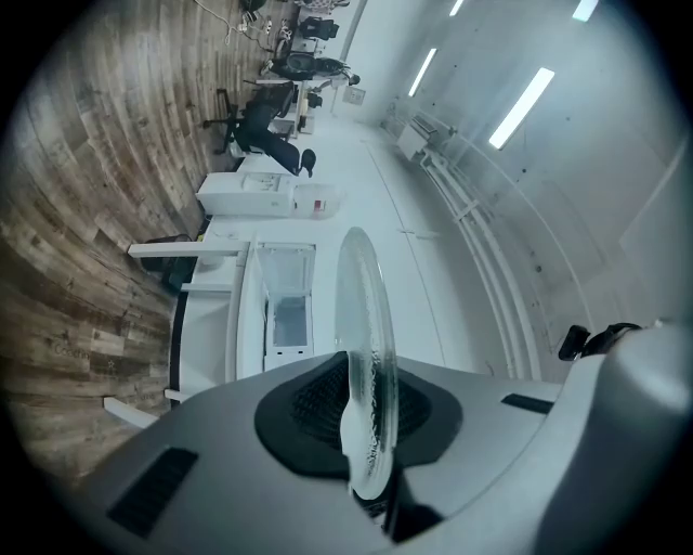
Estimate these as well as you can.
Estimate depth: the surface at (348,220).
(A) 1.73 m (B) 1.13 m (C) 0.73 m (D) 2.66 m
(A) 1.73 m
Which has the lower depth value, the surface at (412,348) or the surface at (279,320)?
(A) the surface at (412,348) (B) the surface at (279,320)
(B) the surface at (279,320)
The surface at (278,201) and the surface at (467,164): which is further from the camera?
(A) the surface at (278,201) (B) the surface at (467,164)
(B) the surface at (467,164)
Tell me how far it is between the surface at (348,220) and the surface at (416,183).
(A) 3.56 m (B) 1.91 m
(B) 1.91 m
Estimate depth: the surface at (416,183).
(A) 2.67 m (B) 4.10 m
(A) 2.67 m
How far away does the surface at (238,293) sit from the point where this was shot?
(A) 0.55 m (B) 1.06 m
(A) 0.55 m
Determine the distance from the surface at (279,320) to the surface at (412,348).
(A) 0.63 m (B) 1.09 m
(B) 1.09 m
